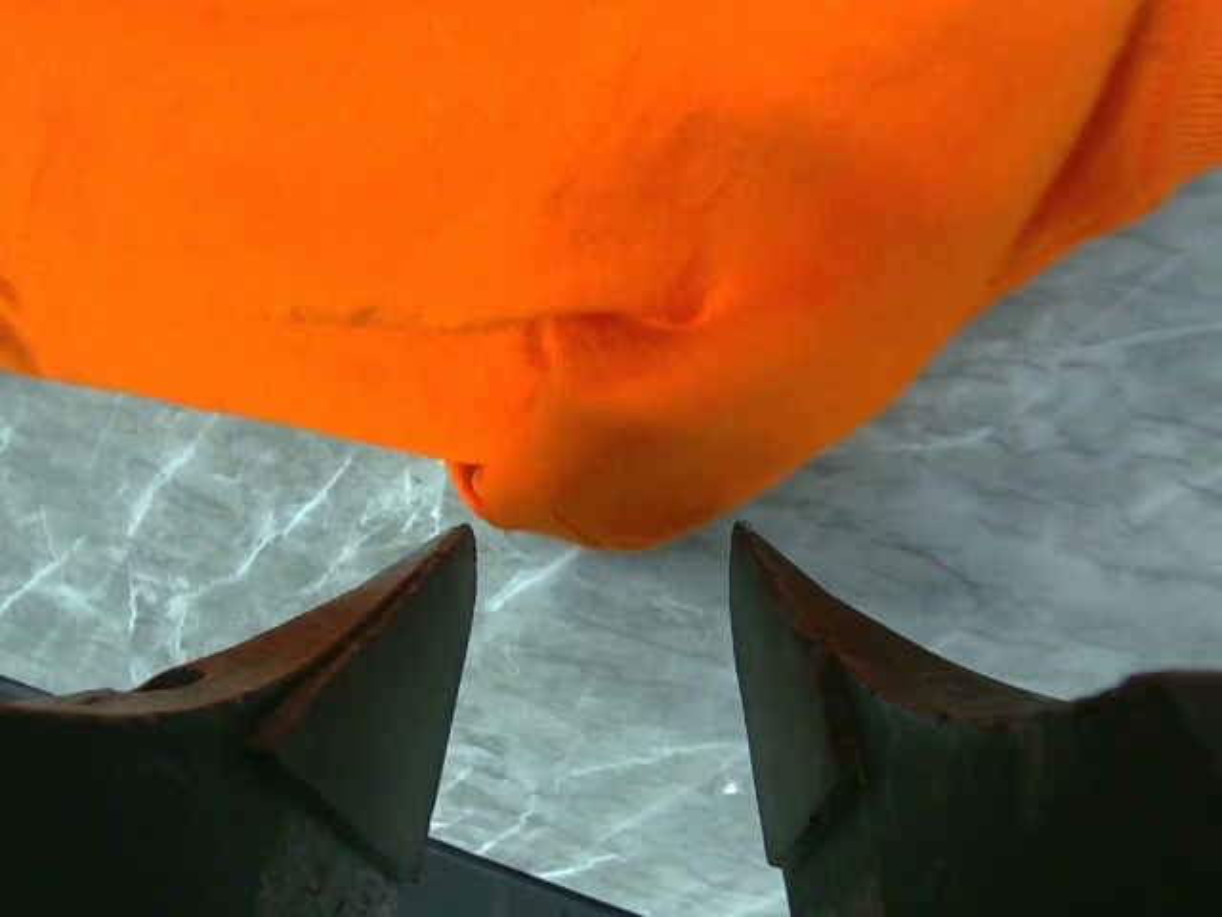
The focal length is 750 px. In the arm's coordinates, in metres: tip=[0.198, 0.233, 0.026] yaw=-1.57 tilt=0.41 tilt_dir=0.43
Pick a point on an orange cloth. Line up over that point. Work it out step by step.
Orange cloth: at (608, 256)
Where the gripper would land: (599, 548)
Error right in the picture ≈ 0.004 m
Error up in the picture ≈ 0.060 m
Picture right, in the arm's axes = (cos(yaw), sin(yaw)) = (cos(-1.57), sin(-1.57)) = (0.001, -1.000)
Picture up, in the arm's axes = (-sin(yaw), cos(yaw)) = (1.000, 0.001)
Move = error right * picture right + error up * picture up = 0.004 * (0.001, -1.000) + 0.060 * (1.000, 0.001) = (0.060, -0.004) m
Target = tip + move = (0.198, 0.233) + (0.060, -0.004) = (0.258, 0.229) m
Length of the move = sqrt(0.060^2 + (-0.004)^2) = 0.060 m
Lined up before the move (within 0.02 m)? 0.060 >= 0.02, so no
